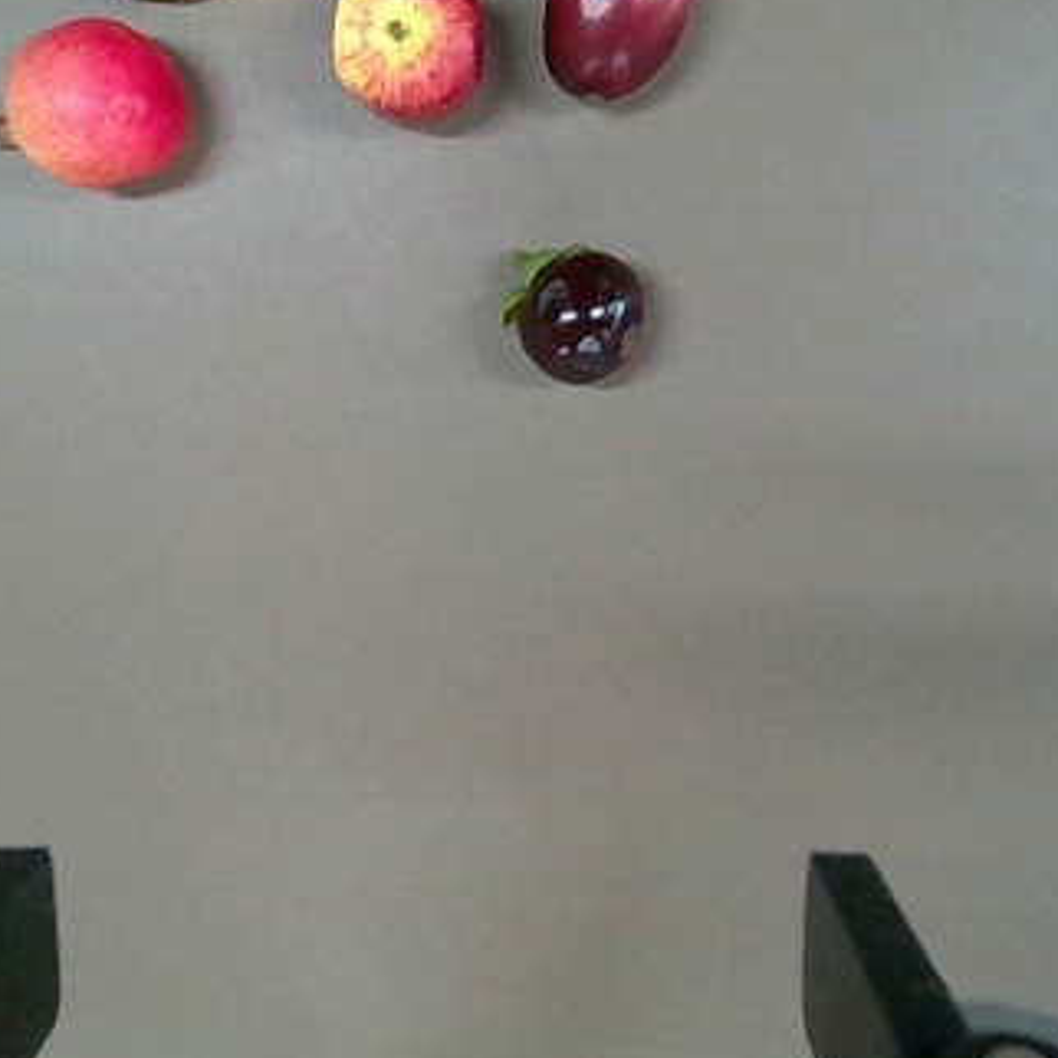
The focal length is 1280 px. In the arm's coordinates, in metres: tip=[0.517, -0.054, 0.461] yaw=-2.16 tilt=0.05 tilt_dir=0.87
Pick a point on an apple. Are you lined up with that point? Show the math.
Apple: at (409, 31)
Going straight down, the gripper lands at: (537, 486)
Error right in the image ≈ -0.050 m
Error up in the image ≈ 0.205 m
Image right, in the arm's axes = (cos(yaw), sin(yaw)) = (cos(-2.16), sin(-2.16)) = (-0.556, -0.831)
Image up, in the arm's axes = (-sin(yaw), cos(yaw)) = (0.831, -0.556)
Move = error right · image right + error up · image up = -0.050 · (-0.556, -0.831) + 0.205 · (0.831, -0.556) = (0.198, -0.072) m
New position = tip + move = (0.517, -0.054) + (0.198, -0.072) = (0.715, -0.126) m
Distance to move = √(0.198² + (-0.072)²) = 0.211 m
Lined up (within 0.02 m)? 0.211 ≥ 0.02, so no
